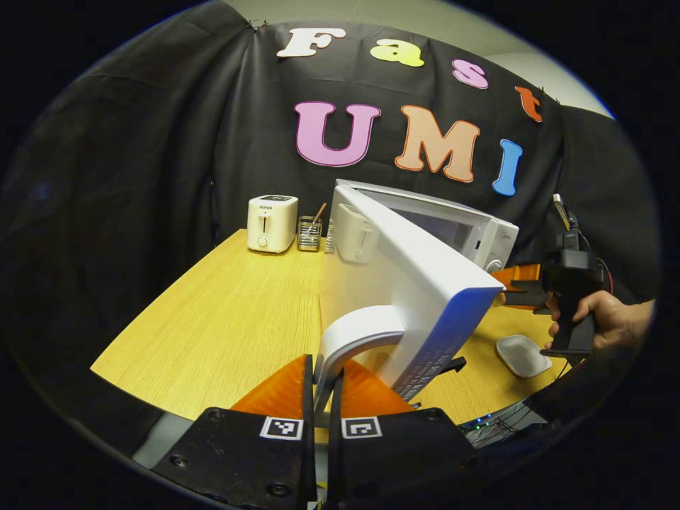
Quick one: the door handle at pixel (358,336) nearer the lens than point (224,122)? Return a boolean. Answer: true
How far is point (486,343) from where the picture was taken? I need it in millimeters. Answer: ~354 millimeters
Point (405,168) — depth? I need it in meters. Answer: ~0.753 meters
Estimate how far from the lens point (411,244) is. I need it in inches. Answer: ~4.5 inches
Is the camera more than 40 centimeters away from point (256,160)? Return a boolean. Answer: true
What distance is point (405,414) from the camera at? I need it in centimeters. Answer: ~6.7 centimeters
